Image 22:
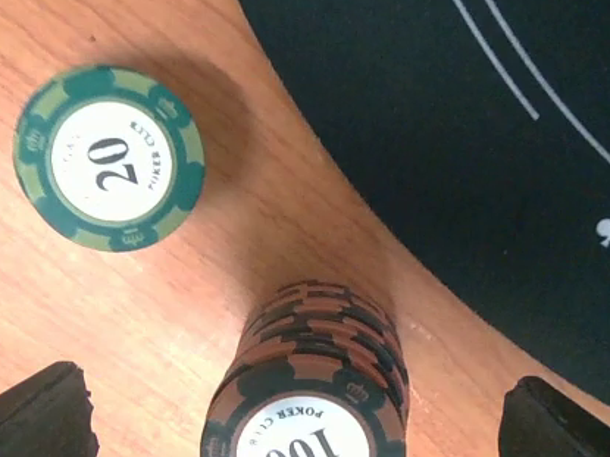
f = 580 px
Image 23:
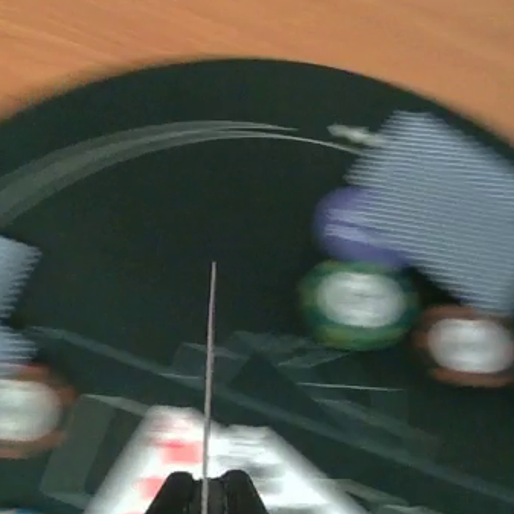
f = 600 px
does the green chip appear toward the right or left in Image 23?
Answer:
Right
